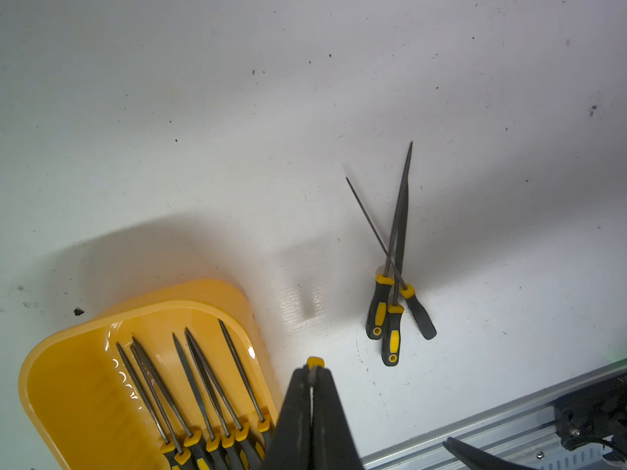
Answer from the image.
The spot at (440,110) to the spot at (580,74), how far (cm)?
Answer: 13.0 cm
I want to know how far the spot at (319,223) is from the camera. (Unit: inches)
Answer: Estimated at 9.5 in.
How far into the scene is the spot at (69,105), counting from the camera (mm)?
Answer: Around 204 mm.
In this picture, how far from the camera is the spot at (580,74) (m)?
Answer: The camera is 0.229 m from the spot at (580,74).
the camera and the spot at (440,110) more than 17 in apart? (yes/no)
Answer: No.
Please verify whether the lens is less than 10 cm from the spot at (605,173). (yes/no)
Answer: No.
